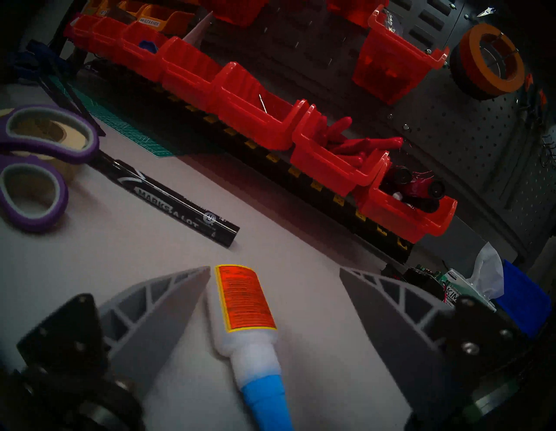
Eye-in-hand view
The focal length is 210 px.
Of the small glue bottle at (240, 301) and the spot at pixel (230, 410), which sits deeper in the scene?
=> the small glue bottle at (240, 301)
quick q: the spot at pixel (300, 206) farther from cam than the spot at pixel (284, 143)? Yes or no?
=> yes
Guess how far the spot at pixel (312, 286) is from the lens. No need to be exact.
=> 21 cm
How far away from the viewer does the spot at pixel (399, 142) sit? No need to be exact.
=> 23 cm
